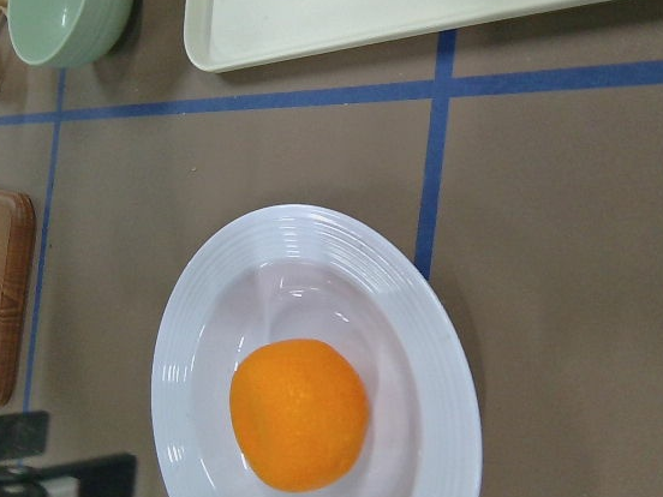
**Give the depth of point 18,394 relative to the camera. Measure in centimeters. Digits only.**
54.1

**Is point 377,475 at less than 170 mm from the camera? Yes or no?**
no

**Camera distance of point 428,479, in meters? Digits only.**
0.249

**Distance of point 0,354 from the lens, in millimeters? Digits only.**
542

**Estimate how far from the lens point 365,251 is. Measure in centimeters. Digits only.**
27.0

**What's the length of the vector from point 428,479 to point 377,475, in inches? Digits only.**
1.7

